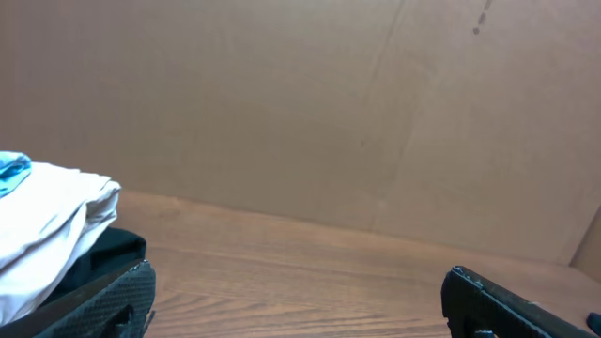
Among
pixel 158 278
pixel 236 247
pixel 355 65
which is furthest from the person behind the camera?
pixel 355 65

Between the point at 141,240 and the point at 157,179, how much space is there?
0.220 m

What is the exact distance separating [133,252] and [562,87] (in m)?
0.905

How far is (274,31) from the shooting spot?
0.531 m

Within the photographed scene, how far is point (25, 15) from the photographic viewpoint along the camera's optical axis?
45.9 centimetres

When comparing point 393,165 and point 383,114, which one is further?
point 393,165

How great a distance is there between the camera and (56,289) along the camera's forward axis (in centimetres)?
30.0

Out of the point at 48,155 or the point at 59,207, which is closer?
the point at 59,207

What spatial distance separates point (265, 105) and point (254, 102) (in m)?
0.022

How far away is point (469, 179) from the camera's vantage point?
0.729m

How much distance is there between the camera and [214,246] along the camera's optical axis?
0.507 m

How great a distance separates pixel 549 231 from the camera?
0.847m

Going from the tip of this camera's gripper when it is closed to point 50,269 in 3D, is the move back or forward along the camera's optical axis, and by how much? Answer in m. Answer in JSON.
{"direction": "forward", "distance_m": 0.178}

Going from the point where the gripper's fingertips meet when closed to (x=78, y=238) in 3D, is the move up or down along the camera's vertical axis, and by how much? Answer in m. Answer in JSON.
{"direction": "down", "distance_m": 0.041}

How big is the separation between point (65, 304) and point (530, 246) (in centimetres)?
107.0

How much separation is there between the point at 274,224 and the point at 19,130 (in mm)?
474

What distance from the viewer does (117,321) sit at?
80 mm

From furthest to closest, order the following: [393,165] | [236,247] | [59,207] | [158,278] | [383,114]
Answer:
[393,165]
[383,114]
[236,247]
[158,278]
[59,207]

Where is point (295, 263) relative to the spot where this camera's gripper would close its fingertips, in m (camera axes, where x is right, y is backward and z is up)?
(-0.010, -0.435, -0.129)

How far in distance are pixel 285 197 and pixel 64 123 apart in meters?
0.423

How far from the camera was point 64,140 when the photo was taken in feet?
1.742

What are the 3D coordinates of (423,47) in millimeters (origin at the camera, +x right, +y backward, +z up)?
(238, -591, 239)

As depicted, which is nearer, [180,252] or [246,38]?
[180,252]

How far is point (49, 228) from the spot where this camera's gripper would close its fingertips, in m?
0.308

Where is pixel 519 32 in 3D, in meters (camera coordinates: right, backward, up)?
(0.446, -0.617, 0.281)

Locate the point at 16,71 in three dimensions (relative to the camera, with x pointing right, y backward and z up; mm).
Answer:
(-454, -482, 156)

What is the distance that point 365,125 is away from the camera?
2.060 feet
